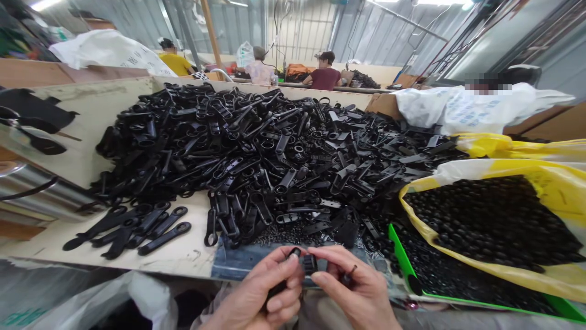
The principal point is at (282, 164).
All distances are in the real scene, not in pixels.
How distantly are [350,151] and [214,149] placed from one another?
39.0 centimetres

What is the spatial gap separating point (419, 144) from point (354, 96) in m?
0.295

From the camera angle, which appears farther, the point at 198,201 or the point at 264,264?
the point at 198,201

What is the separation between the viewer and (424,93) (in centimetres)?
45.0

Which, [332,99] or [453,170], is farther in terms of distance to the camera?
[332,99]

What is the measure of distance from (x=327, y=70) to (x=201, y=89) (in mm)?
2032

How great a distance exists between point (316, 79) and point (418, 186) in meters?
2.179

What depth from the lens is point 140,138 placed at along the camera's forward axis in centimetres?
37.2

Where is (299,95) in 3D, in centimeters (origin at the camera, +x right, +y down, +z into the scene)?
(5.8, -30.6, 48.4)

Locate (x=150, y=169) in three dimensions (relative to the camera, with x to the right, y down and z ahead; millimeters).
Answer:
(-348, 18, 382)

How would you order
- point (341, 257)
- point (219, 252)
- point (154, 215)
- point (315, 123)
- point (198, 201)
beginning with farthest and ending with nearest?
1. point (315, 123)
2. point (198, 201)
3. point (154, 215)
4. point (219, 252)
5. point (341, 257)

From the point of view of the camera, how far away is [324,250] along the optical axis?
0.207 meters

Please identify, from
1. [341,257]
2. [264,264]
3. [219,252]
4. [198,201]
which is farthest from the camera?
[198,201]

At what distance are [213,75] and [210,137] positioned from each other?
2.472 feet

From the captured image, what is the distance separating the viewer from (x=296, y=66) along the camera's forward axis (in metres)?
2.390

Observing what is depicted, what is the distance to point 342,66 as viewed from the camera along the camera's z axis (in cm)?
238.4

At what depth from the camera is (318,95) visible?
1.578 feet

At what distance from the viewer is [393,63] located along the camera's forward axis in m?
2.421

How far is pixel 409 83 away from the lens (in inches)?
87.45

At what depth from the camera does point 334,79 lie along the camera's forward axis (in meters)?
1.898

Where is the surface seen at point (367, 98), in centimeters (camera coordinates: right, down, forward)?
(29.0, -29.7, 49.0)

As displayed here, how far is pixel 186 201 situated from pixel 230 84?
1.641 ft
